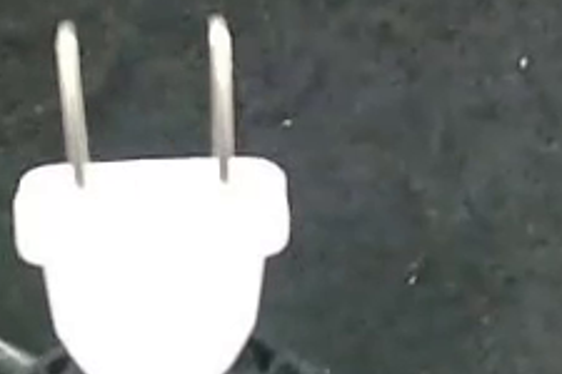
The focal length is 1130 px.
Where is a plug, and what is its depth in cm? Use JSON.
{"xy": [151, 250], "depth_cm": 10.9}
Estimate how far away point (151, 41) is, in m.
0.168
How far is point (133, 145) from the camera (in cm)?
16.6
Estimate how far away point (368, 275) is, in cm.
16.7
